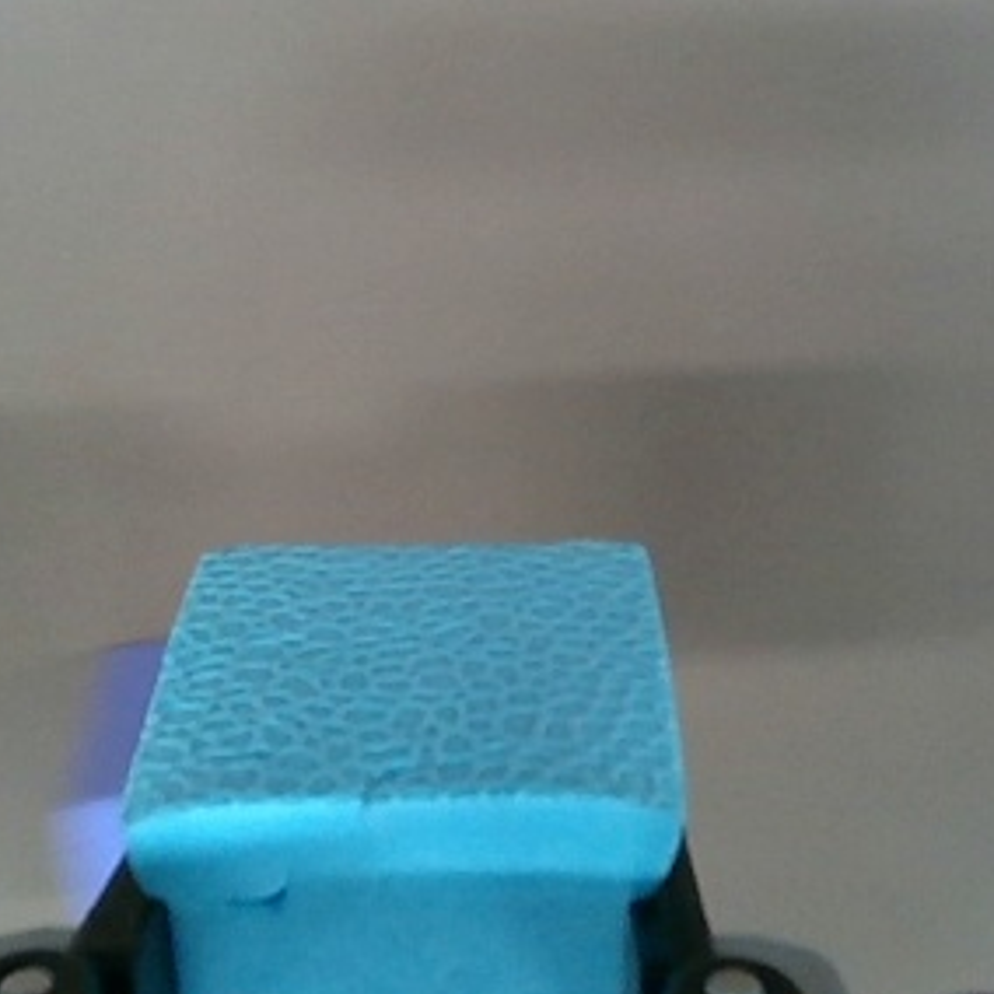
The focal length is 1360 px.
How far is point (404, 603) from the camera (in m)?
0.17
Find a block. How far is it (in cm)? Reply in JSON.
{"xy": [407, 792], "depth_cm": 13.1}
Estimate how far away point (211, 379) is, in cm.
30.3
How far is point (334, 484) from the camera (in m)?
0.32
